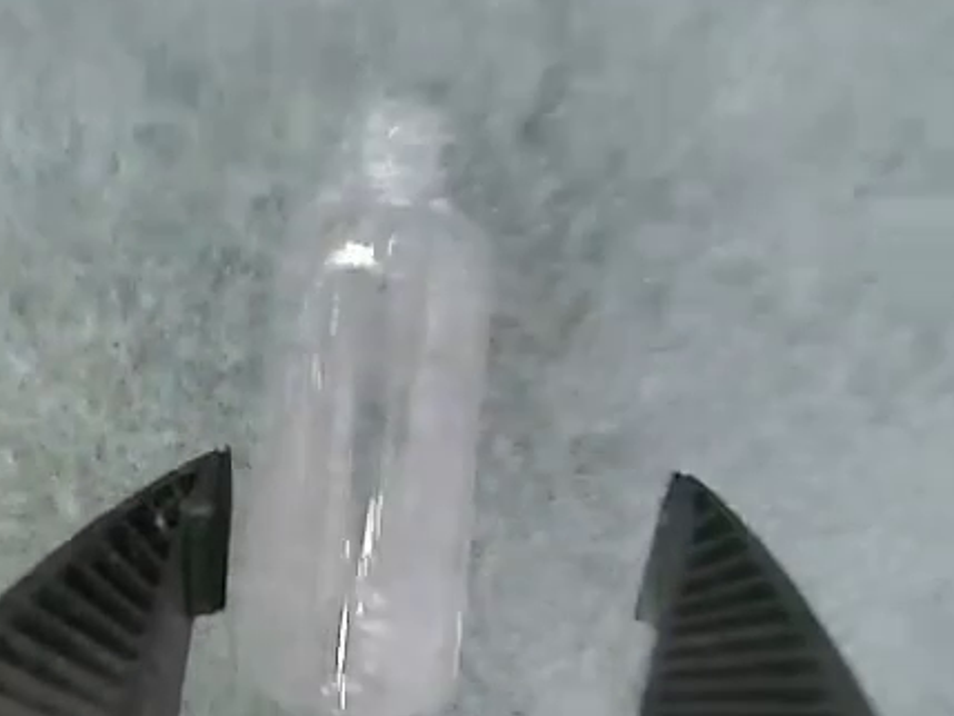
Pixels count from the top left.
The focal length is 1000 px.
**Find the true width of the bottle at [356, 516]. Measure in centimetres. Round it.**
In reality, the bottle at [356, 516] is 5 centimeters wide.

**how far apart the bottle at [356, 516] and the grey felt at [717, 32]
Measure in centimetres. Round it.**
The vector from the bottle at [356, 516] to the grey felt at [717, 32] has a length of 16 centimeters.

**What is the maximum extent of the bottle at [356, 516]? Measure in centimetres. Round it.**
Based on the photo, the length of the bottle at [356, 516] is estimated at 14 centimeters.

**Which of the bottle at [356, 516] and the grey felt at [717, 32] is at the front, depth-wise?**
When the bottle at [356, 516] and the grey felt at [717, 32] are compared by distance to the camera, the closer is the bottle.

